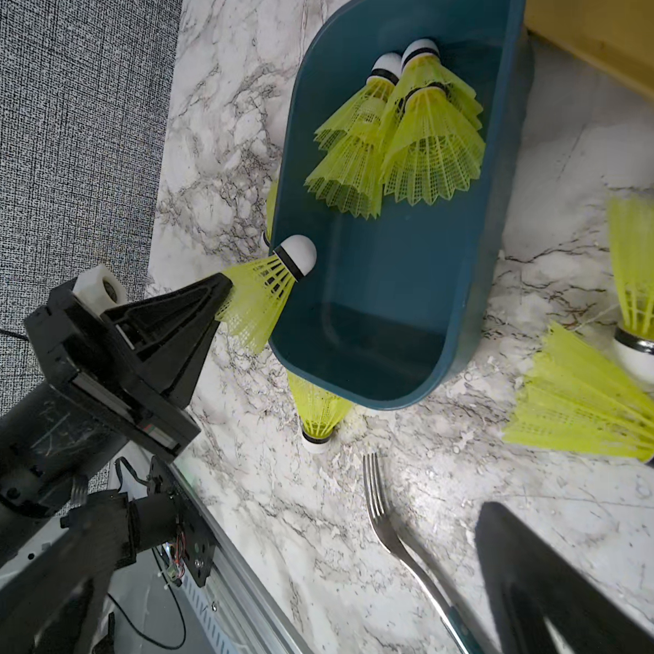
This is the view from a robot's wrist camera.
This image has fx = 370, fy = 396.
### How far forward, along the gripper's axis, is the fork seen at [452, 618] from the tips of the jaws? Reply in plain English.
Measured along the approach axis, the fingertips are short of the fork seen at [452, 618] by 2.8 inches.

### Do you know how far the fingertips are from the teal storage box seen at [382, 318]? Reply in plain English.
Measured at the fingertips, my distance to the teal storage box seen at [382, 318] is 8.7 inches.

### left/right distance from the fingertips to the fork seen at [452, 618]
Reply in plain English.
Measured left/right from the fingertips, the fork seen at [452, 618] sits 4.0 inches to the right.

### Is the pointing axis of your fingers within 2 inches of the neon yellow shuttlecock seen at [264, 279]?
yep

